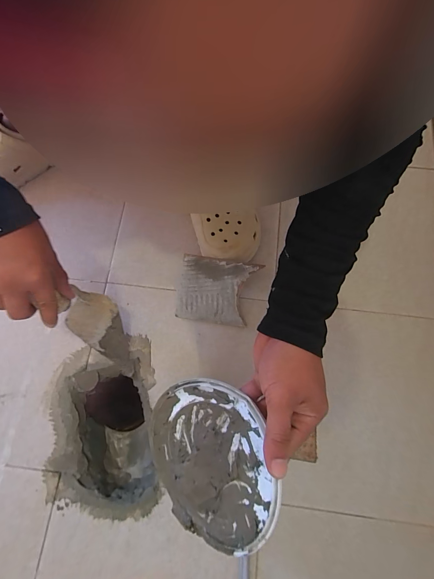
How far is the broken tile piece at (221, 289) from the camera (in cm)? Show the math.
Edge pixels: (184, 255), (263, 267)
Physical span ≈ 13.3 cm
Span in the image = √((263 − 184)² + (267 − 255)²) = 80 px
Focal length ≈ 280 px
Depth = focal length × physical span ÷ span in the image = 280 × 13.3 ÷ 80 = 46.5 cm
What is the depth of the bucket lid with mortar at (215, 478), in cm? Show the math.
Edge pixels: (193, 379), (239, 556)
Physical span ≈ 19.6 cm
Span in the image = √((239 − 193)² + (556 − 379)²) = 183 px
Depth = focal length × physical span ÷ span in the image = 280 × 19.6 ÷ 183 = 30.0 cm
